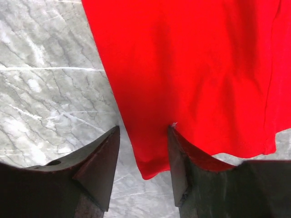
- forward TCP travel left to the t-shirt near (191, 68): 2.4 centimeters
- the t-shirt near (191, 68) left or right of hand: right
